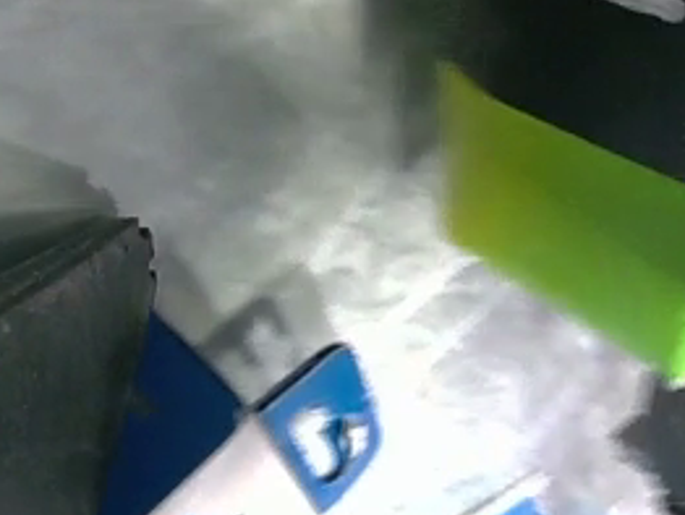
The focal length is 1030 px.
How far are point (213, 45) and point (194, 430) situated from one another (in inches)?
2.17

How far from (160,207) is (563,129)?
63 mm

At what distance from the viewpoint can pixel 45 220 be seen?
14.9 cm

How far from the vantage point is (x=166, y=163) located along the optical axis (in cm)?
15.8

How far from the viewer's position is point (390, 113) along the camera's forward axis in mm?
192

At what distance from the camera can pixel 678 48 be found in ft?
0.43

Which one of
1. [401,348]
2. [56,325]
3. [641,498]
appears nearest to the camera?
[56,325]

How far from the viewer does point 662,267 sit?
0.16 m

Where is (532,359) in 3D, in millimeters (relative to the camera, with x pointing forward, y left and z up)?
(331, -61, -33)

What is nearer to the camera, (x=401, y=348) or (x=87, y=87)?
(x=87, y=87)

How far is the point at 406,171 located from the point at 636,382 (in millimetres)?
279

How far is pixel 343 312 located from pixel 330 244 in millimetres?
25

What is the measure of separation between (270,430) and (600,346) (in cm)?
24.4

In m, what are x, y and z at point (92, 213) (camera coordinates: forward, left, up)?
(0.154, 0.036, 0.007)

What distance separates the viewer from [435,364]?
0.906ft

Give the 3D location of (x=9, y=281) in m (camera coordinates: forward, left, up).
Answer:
(0.121, 0.037, -0.002)

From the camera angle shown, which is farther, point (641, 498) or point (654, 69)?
point (641, 498)

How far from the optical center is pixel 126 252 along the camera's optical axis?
0.14 m

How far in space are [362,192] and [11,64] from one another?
0.09 metres

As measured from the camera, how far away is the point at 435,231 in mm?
233

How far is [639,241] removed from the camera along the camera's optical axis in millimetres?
158

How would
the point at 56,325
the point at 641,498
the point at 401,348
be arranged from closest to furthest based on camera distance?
the point at 56,325
the point at 401,348
the point at 641,498
